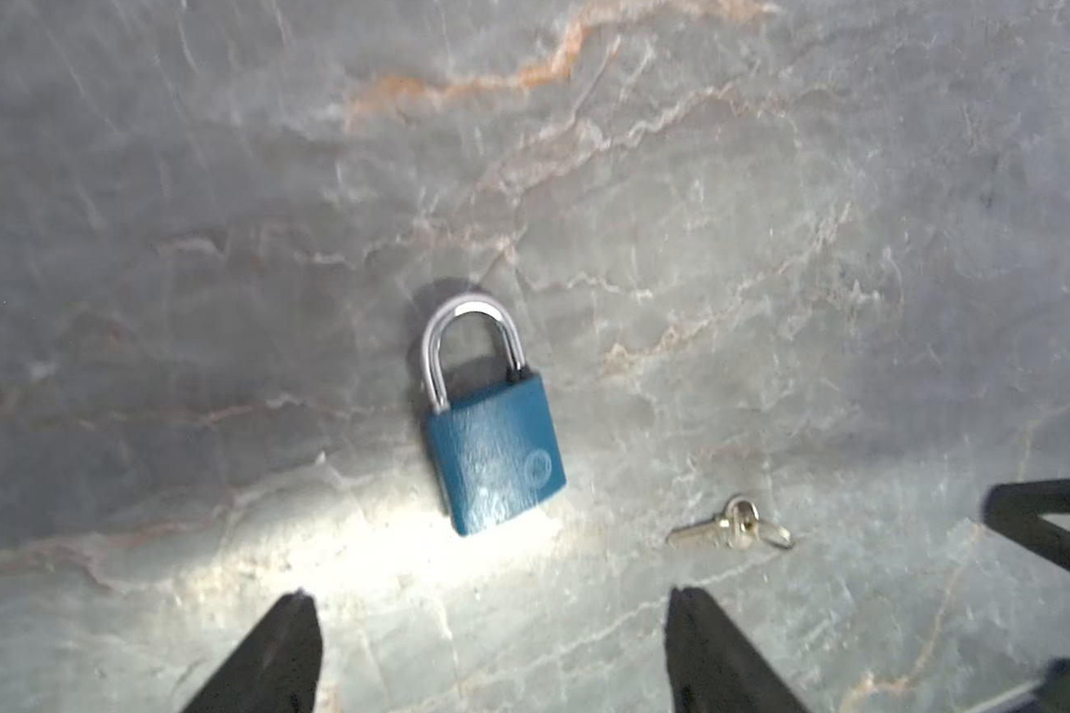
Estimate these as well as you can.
[request] I'm about to grab the blue padlock located at <491, 462>. How wide is it?
a) 21 mm b) 38 mm
[reply] b) 38 mm
[request] I need to know which of the key located at <727, 527> and the blue padlock located at <491, 462> is farther from the camera.
a) the key b) the blue padlock
[reply] a) the key
[request] How long is the blue padlock located at <491, 462> at its longest point?
a) 37 mm b) 63 mm
[reply] b) 63 mm
[request] Now find how far the blue padlock located at <491, 462> is from the key located at <727, 527>.
a) 114 mm b) 53 mm c) 244 mm d) 25 mm
[reply] a) 114 mm
